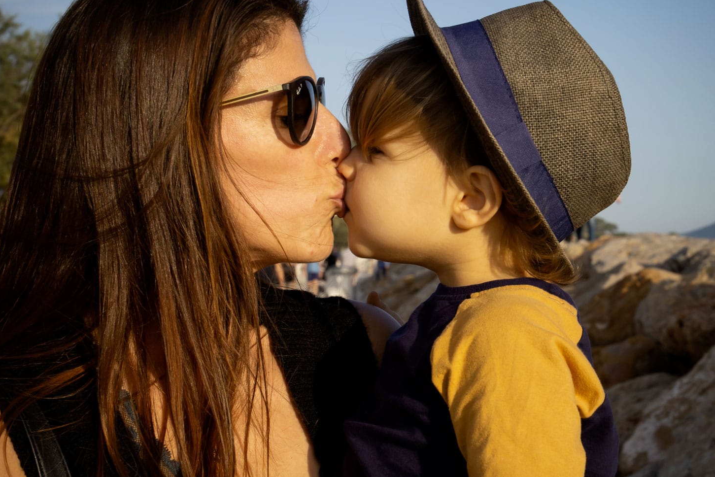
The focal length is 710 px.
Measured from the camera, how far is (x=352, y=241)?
1943mm

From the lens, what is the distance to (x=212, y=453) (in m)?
1.69

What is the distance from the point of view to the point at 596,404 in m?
1.58

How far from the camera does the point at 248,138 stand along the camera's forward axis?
1823mm

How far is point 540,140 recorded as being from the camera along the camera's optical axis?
67.1 inches

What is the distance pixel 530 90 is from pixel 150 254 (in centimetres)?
98

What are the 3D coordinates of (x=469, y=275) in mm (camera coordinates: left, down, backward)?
(-294, 97, -1854)

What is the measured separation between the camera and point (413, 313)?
1.84 metres

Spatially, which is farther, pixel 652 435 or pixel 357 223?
pixel 652 435

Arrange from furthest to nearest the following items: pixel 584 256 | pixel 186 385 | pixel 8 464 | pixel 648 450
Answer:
pixel 584 256 > pixel 648 450 > pixel 186 385 > pixel 8 464

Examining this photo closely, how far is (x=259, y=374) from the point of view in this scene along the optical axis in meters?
1.91

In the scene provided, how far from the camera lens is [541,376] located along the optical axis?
4.68 ft

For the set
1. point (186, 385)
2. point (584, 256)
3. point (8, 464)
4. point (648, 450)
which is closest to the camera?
point (8, 464)

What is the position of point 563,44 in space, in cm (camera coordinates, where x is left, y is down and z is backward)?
(-51, -48, -175)

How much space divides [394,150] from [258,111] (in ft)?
1.18

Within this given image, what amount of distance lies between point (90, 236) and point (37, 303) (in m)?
0.20

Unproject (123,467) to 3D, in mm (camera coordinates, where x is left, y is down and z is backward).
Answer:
(502, 492, -1550)

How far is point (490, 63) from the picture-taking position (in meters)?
1.72

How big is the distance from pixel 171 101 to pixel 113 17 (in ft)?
0.80

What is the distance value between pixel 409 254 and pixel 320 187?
305 mm

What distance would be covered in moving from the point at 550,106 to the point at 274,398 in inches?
41.1

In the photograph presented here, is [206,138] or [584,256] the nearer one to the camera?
[206,138]
